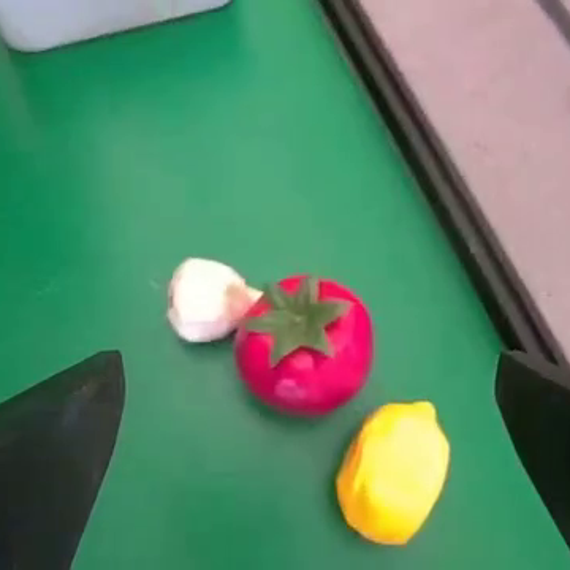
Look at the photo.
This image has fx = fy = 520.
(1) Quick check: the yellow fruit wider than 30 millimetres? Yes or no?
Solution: yes
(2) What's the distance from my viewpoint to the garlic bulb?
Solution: 263 millimetres
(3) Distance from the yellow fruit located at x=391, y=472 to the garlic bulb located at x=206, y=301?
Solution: 120 millimetres
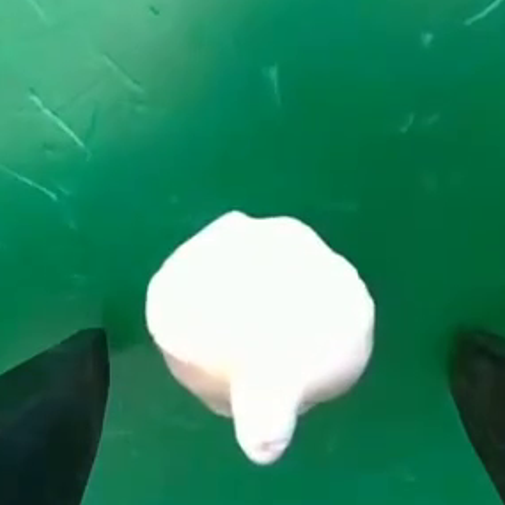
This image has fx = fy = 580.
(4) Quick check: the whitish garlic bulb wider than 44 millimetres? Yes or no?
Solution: no
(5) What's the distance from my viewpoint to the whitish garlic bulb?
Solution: 85 millimetres
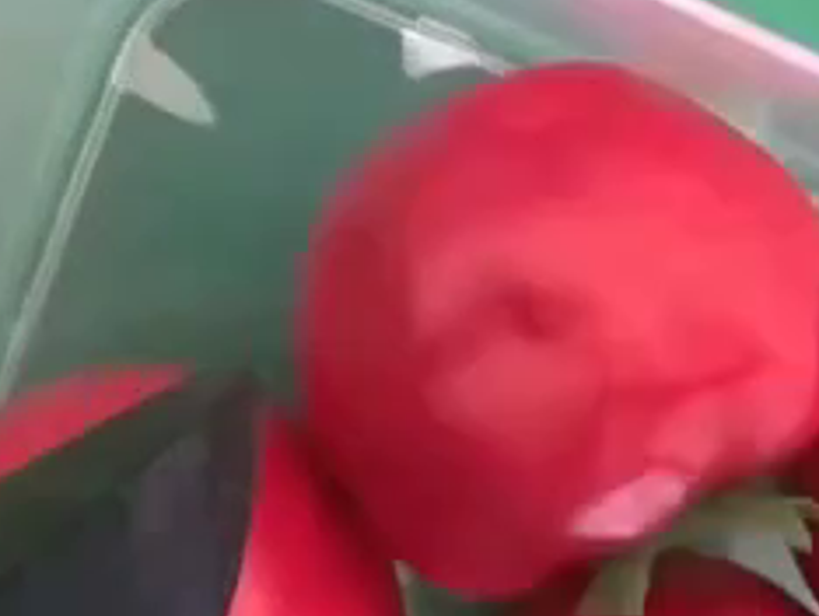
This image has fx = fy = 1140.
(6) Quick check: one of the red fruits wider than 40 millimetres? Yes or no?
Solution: yes
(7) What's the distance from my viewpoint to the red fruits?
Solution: 118 millimetres
